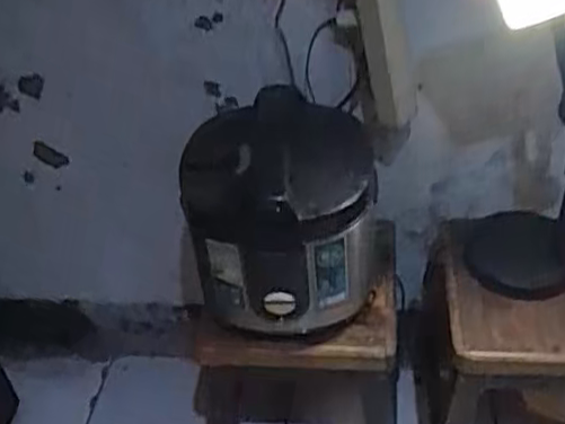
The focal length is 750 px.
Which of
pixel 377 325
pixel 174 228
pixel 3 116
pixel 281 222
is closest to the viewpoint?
pixel 281 222

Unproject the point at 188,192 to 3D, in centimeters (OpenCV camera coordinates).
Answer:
(-14.1, -3.0, 113.2)

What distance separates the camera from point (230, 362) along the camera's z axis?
3.755 feet

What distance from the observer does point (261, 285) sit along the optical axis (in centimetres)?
101.1

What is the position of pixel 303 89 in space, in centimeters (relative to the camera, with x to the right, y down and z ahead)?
(3.5, -20.1, 123.3)

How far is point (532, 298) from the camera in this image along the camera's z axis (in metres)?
1.127

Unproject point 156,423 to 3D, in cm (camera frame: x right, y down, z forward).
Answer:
(-25.6, 42.9, 152.8)

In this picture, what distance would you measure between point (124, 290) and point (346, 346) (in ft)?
2.142

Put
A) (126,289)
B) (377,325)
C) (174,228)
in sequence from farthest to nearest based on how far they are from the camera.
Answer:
(126,289), (174,228), (377,325)

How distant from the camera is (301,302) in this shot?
3.311ft

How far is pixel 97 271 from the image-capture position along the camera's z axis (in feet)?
5.284

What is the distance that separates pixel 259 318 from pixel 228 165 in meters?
0.215

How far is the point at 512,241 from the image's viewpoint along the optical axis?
4.032 feet

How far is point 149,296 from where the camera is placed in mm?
1515

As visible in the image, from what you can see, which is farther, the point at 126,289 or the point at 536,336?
the point at 126,289

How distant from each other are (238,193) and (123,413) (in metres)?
0.728

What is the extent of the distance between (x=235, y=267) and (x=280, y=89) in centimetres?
27.1

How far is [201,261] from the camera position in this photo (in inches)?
49.52

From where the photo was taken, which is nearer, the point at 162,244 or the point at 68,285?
the point at 162,244

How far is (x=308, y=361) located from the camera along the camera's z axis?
3.595ft

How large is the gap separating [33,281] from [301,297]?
89.1 centimetres

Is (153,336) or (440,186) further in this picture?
(153,336)

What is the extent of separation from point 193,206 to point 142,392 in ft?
1.954
